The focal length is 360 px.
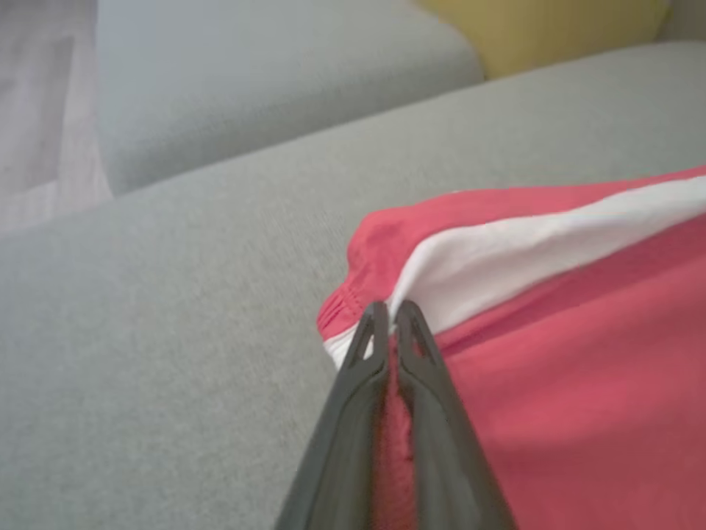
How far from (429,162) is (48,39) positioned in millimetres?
2296

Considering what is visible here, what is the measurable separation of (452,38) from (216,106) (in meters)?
0.37

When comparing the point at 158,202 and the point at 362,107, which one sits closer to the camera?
the point at 158,202

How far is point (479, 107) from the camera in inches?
13.40

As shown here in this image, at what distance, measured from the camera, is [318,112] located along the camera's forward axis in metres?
0.48

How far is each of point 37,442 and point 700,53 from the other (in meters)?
0.74

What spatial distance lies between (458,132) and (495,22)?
373mm

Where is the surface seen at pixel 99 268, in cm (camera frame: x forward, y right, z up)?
(25.6, -17.0, -0.3)

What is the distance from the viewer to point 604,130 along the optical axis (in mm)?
288

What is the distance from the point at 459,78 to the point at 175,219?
0.46 m

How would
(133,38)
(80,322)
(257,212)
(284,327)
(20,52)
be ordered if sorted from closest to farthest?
(284,327) < (80,322) < (257,212) < (133,38) < (20,52)

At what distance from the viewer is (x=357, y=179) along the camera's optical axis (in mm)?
281

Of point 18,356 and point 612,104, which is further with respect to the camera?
point 612,104

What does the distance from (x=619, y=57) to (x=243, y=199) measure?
0.48 m

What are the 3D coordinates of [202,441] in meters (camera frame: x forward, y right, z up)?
(0.170, -0.070, -0.082)

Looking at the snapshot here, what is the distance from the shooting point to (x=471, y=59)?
0.55 meters

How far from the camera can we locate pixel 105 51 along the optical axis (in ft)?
1.98

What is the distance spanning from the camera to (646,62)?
0.39 m

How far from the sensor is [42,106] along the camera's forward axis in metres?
1.30

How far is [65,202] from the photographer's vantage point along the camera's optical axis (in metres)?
0.94

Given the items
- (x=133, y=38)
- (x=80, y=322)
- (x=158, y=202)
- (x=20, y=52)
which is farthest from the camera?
(x=20, y=52)

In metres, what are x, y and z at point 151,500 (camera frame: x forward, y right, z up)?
(0.158, -0.088, -0.103)

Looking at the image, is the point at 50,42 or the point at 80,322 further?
the point at 50,42
